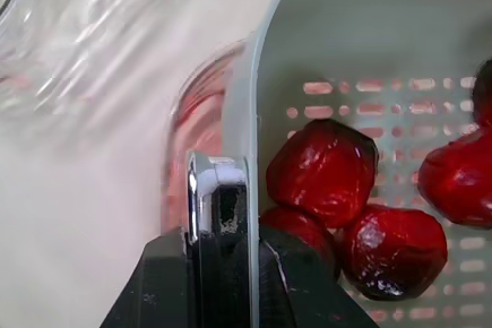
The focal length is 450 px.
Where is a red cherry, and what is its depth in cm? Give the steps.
Position in the image: (322, 170)
Endpoints: (280, 149), (369, 192)
Apparent size = sqrt((369 - 280)**2 + (192 - 149)**2) = 99 px
Real size ~ 2.8 cm
Depth = focal length * real size / apparent size = 450 * 2.8 / 99 = 12.7 cm
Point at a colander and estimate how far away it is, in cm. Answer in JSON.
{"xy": [398, 69], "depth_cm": 13.6}
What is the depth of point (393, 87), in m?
0.139
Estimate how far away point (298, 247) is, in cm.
7.9
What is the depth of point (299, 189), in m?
0.125
